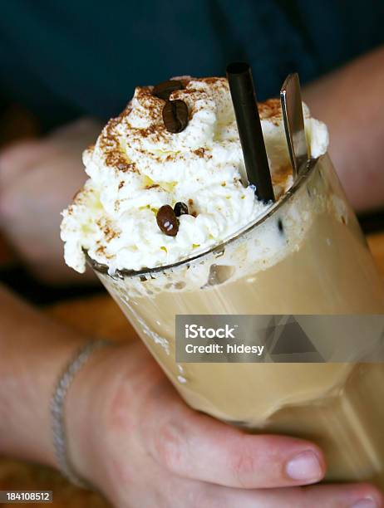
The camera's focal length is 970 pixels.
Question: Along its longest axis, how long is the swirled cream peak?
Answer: Somewhere around 0.094 m.

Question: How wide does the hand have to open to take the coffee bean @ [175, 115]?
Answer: roughly 0.008 m

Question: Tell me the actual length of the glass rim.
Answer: Best guess, 0.081 m.

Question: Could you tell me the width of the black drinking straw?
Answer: I'd say 0.007 m.

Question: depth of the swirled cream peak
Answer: The depth is 0.326 m.

